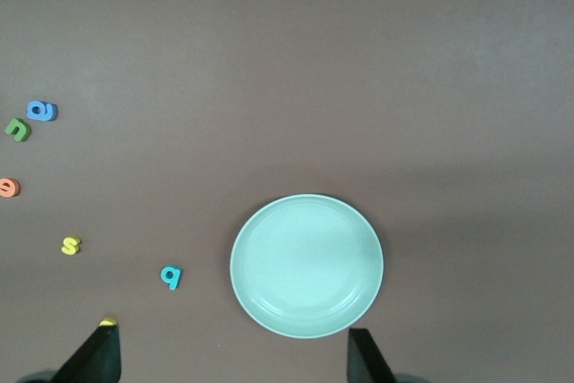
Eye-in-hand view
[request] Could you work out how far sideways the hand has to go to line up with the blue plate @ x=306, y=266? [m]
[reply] 0.073 m to the right
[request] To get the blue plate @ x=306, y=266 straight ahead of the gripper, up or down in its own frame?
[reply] down
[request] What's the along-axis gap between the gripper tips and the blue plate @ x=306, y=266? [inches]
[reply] 14.0 in
